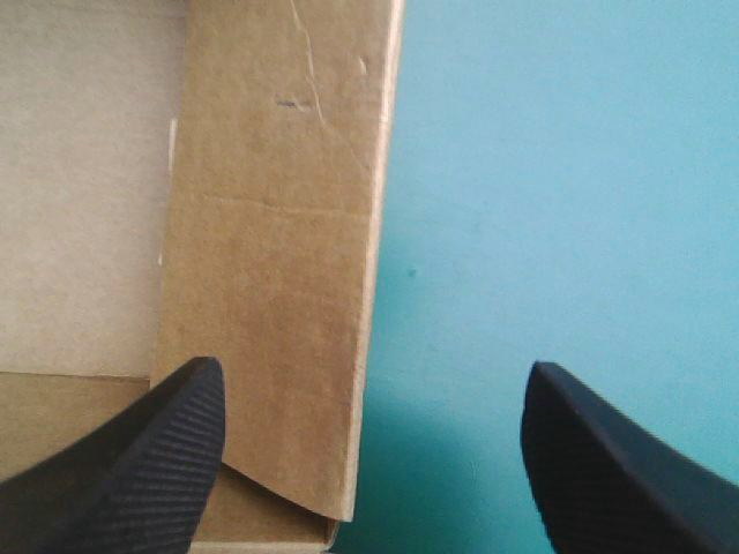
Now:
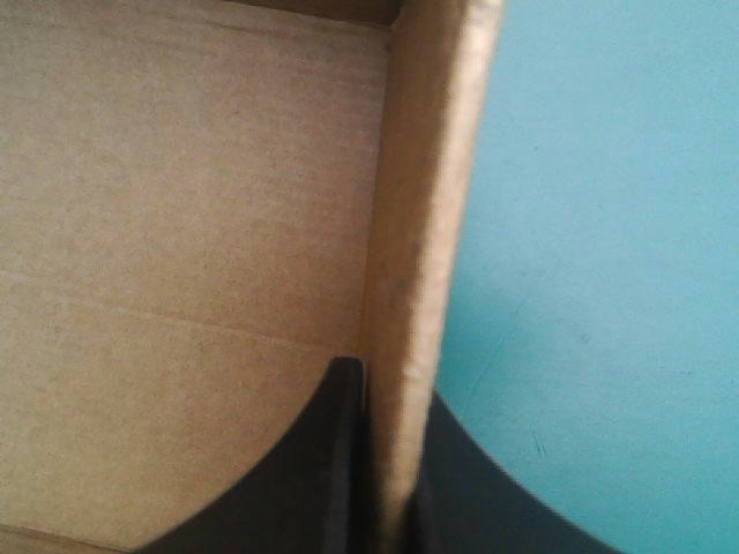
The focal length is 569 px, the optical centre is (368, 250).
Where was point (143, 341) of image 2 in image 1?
out of view
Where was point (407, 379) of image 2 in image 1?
moved
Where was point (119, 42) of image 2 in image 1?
out of view
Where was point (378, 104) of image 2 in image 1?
out of view
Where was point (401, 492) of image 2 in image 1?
moved
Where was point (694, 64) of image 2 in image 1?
out of view
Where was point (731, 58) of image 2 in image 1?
out of view
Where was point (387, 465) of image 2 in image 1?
on the gripper
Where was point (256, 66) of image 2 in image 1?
out of view
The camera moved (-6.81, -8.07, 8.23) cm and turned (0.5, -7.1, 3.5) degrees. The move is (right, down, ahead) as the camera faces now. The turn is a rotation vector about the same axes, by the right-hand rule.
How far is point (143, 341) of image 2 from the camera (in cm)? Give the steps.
Match in image 1: out of view, so can't triangulate
Estimated depth ≈ 17.4 cm
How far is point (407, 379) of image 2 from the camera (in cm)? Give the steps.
Match in image 1: it moved, so can't triangulate
Estimated depth ≈ 7.7 cm
